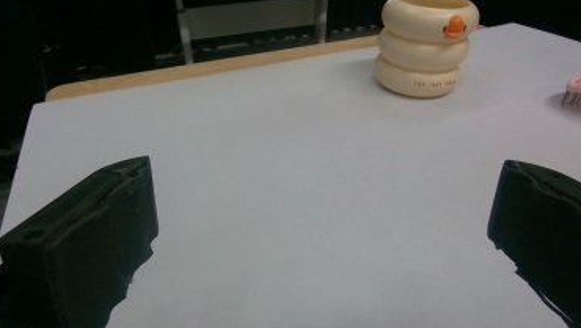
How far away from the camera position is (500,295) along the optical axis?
0.203 m

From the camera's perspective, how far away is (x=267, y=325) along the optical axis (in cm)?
18.8

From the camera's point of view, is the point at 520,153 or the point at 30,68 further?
the point at 30,68

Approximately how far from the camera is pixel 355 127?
34.9cm

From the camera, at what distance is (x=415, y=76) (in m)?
0.383

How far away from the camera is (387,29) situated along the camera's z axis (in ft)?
1.261

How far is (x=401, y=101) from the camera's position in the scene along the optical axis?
39.5 cm

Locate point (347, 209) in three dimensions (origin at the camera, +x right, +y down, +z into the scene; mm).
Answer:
(43, 34, 258)

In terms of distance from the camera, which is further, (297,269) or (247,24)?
(247,24)

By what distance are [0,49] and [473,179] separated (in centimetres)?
150.1

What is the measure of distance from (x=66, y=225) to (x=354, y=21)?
105.83 inches

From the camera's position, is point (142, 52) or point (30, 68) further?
point (142, 52)

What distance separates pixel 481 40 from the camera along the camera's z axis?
568mm

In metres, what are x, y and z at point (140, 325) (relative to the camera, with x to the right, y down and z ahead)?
(-0.082, 0.088, 0.186)

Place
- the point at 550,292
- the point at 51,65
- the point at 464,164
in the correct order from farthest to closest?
the point at 51,65 → the point at 464,164 → the point at 550,292

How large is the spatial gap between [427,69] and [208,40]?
1.611 metres

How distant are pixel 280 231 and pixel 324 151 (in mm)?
103

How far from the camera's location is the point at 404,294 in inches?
8.01

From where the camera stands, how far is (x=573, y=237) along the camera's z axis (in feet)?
0.221

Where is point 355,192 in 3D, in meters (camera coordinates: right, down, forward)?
(0.052, 0.022, 0.273)

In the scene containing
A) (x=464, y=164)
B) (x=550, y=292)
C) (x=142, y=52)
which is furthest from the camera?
(x=142, y=52)

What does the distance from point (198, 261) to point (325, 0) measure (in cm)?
181.4

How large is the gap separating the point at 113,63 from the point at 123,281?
1848 mm
